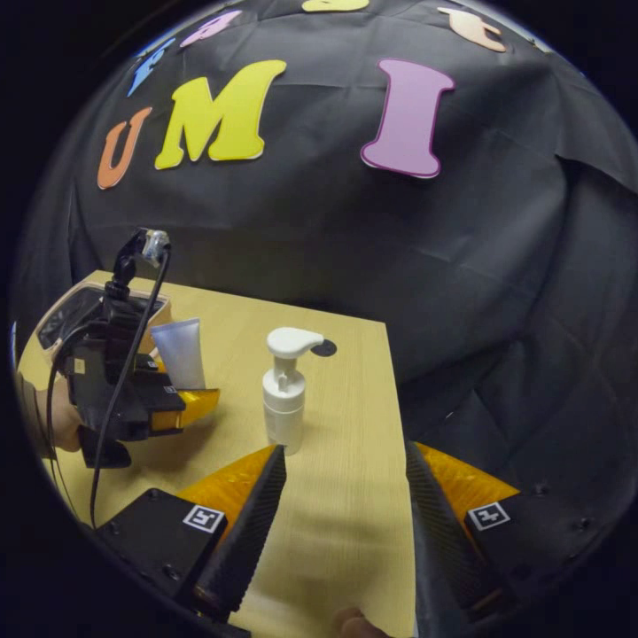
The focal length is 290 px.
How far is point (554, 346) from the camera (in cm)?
61.6
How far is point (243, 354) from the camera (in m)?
0.53
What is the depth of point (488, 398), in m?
0.84
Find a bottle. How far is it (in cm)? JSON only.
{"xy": [285, 399], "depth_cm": 28.7}
